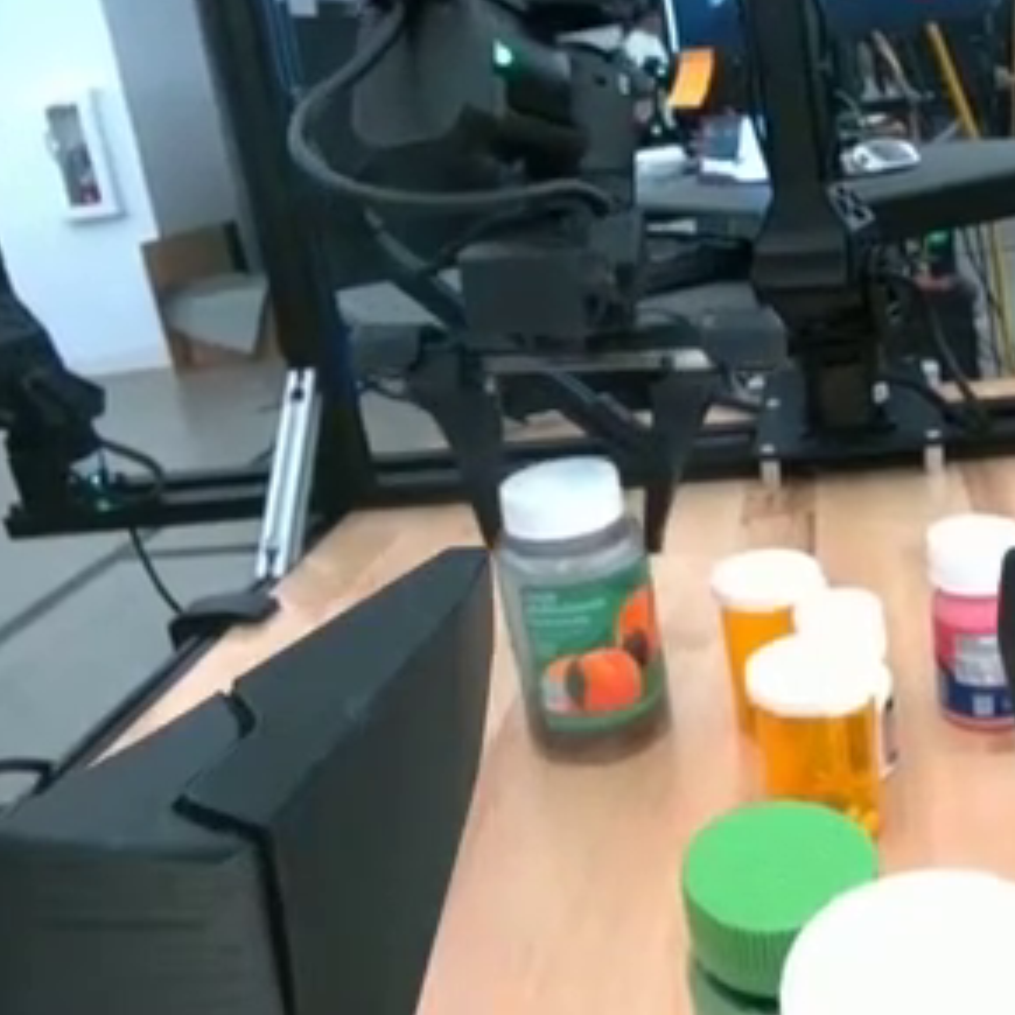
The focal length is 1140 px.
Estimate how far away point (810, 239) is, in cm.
71.1
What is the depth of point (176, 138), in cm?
464.8
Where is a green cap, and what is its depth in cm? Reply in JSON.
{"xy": [782, 855], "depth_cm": 25.7}
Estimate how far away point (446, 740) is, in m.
0.089
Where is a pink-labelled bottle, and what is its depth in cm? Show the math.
Pixel: (967, 540)
Edge pixels: (976, 516), (976, 726)
Size in pixels = 726 − 516 = 210 px
Actual size ≈ 8.3 cm
Depth = focal length × actual size ÷ size in pixels = 1140 × 8.3 ÷ 210 = 45.1 cm
